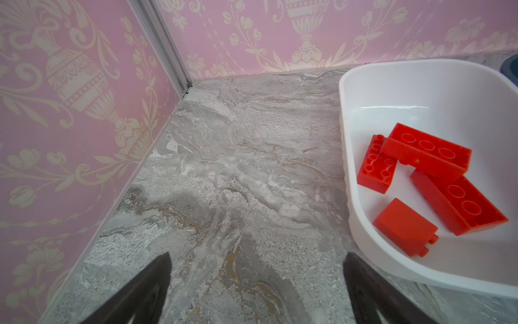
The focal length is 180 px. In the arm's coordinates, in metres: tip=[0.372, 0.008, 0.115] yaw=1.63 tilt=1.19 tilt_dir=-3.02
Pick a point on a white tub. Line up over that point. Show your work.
White tub: at (452, 98)
Going straight down, the gripper lands at: (272, 293)
Error right in the picture ≈ 0.250 m
Error up in the picture ≈ 0.185 m
Picture right, in the arm's axes = (cos(yaw), sin(yaw)) = (cos(1.63), sin(1.63)) = (-0.059, 0.998)
Picture up, in the arm's axes = (-sin(yaw), cos(yaw)) = (-0.998, -0.059)
Move = error right × picture right + error up × picture up = 0.250 × (-0.059, 0.998) + 0.185 × (-0.998, -0.059) = (-0.199, 0.239) m
Target = tip + move = (0.372, 0.008) + (-0.199, 0.239) = (0.173, 0.247) m
Length of the move = √((-0.199)² + 0.239²) = 0.311 m
Lined up already (within 0.02 m)? 0.311 ≥ 0.02, so no
